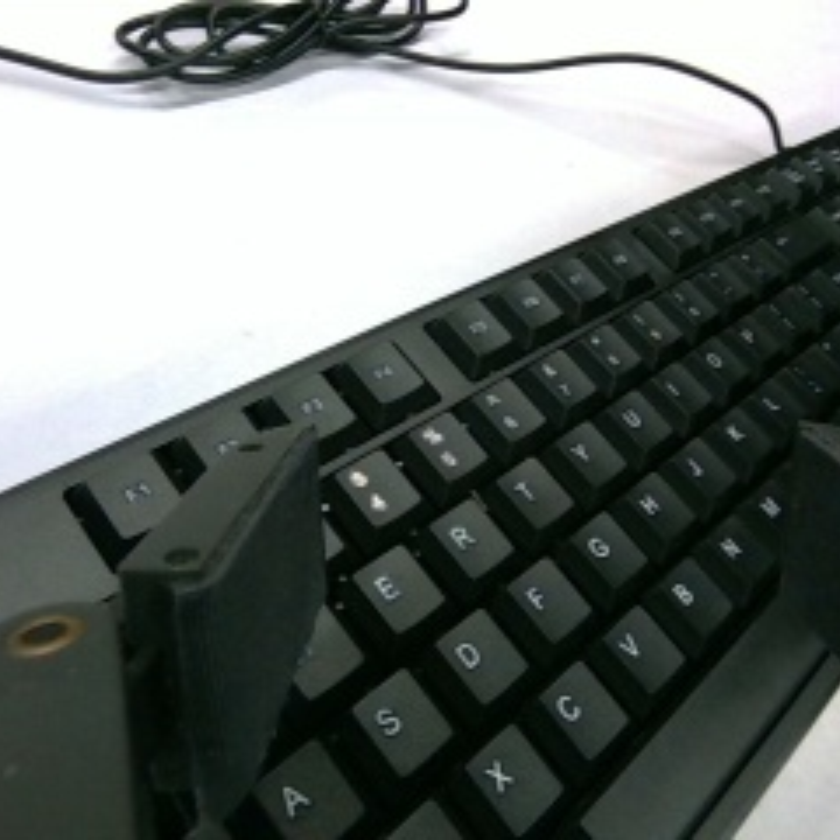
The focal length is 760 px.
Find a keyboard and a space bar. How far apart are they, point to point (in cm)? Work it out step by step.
Keyboard: at (568, 677), depth ≈ 14.3 cm
Space bar: at (659, 796), depth ≈ 13.7 cm
Difference across the image ≈ 2.5 cm
Depth difference = 14.3 - 13.7 = 0.6 cm
Distance = √(difference across the image² + depth difference²) = √(2.5² + 0.6²) = 2.6 cm
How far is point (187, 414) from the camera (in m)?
0.150
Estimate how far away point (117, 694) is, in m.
0.061
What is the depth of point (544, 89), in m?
0.306
